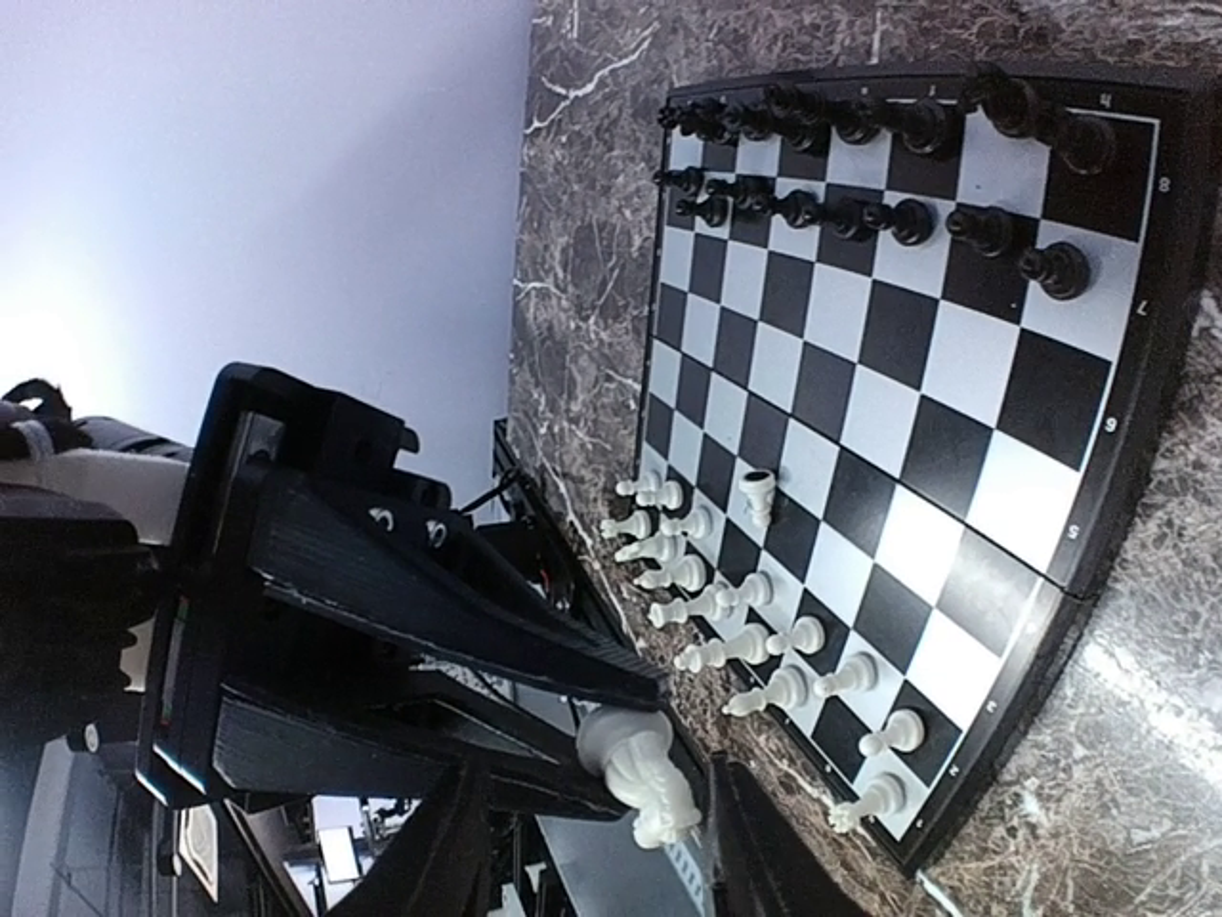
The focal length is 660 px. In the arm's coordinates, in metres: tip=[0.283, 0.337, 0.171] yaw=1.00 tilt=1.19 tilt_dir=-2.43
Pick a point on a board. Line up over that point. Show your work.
Board: pixel (951, 421)
Spot straight below the gripper: (1068, 606)
Gap right in the image ≈ -0.051 m
Gap up in the image ≈ 0.046 m
Image right, in the arm's axes = (cos(yaw), sin(yaw)) = (cos(1.00), sin(1.00)) = (0.540, 0.841)
Image up, in the arm's axes = (-sin(yaw), cos(yaw)) = (-0.841, 0.540)
Move = gap right × image right + gap up × image up = -0.051 × (0.540, 0.841) + 0.046 × (-0.841, 0.540) = (-0.066, -0.018) m
New position = tip + move = (0.283, 0.337) + (-0.066, -0.018) = (0.217, 0.319) m
Distance to move = √((-0.066)² + (-0.018)²) = 0.068 m
Already lined up (within 0.02 m)? 0.068 ≥ 0.02, so no
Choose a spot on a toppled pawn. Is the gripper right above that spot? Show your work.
Toppled pawn: pixel (1058, 266)
Spot straight below the gripper: (1068, 606)
Gap right in the image ≈ -0.008 m
Gap up in the image ≈ 0.091 m
Image right, in the arm's axes = (cos(yaw), sin(yaw)) = (cos(1.00), sin(1.00)) = (0.540, 0.841)
Image up, in the arm's axes = (-sin(yaw), cos(yaw)) = (-0.841, 0.540)
Move = gap right × image right + gap up × image up = -0.008 × (0.540, 0.841) + 0.091 × (-0.841, 0.540) = (-0.081, 0.042) m
New position = tip + move = (0.283, 0.337) + (-0.081, 0.042) = (0.202, 0.379) m
Distance to move = √((-0.081)² + 0.042²) = 0.091 m
Lined up (within 0.02 m)? 0.091 ≥ 0.02, so no
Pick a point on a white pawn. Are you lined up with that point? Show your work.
White pawn: pixel (902, 734)
Spot straight below the gripper: (1068, 606)
Gap right in the image ≈ -0.048 m
Gap up in the image ≈ -0.064 m
Image right, in the arm's axes = (cos(yaw), sin(yaw)) = (cos(1.00), sin(1.00)) = (0.540, 0.841)
Image up, in the arm's axes = (-sin(yaw), cos(yaw)) = (-0.841, 0.540)
Move = gap right × image right + gap up × image up = -0.048 × (0.540, 0.841) + (-0.064) × (-0.841, 0.540) = (0.028, -0.075) m
New position = tip + move = (0.283, 0.337) + (0.028, -0.075) = (0.311, 0.262) m
Distance to move = √(0.028² + (-0.075)²) = 0.080 m
Lined up (within 0.02 m)? 0.080 ≥ 0.02, so no
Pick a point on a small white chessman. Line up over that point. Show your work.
Small white chessman: pixel (884, 797)
Spot straight below the gripper: (1068, 606)
Gap right in the image ≈ -0.050 m
Gap up in the image ≈ -0.095 m
Image right, in the arm's axes = (cos(yaw), sin(yaw)) = (cos(1.00), sin(1.00)) = (0.540, 0.841)
Image up, in the arm's axes = (-sin(yaw), cos(yaw)) = (-0.841, 0.540)
Move = gap right × image right + gap up × image up = -0.050 × (0.540, 0.841) + (-0.095) × (-0.841, 0.540) = (0.053, -0.093) m
New position = tip + move = (0.283, 0.337) + (0.053, -0.093) = (0.336, 0.244) m
Distance to move = √(0.053² + (-0.093)²) = 0.107 m
Already lined up (within 0.02 m)? 0.107 ≥ 0.02, so no
